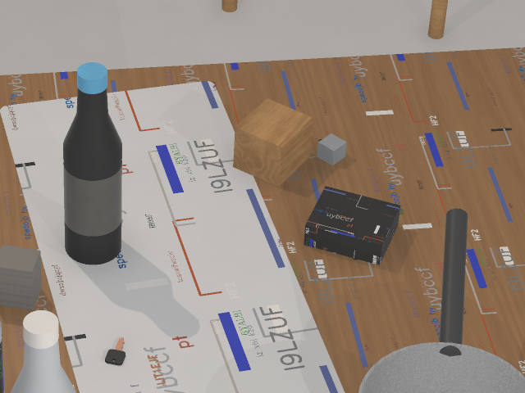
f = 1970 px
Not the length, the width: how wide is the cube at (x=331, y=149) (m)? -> 0.04 m
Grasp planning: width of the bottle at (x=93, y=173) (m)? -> 0.06 m
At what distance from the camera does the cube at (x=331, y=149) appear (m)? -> 2.21 m
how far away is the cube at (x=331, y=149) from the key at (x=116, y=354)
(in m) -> 0.39 m
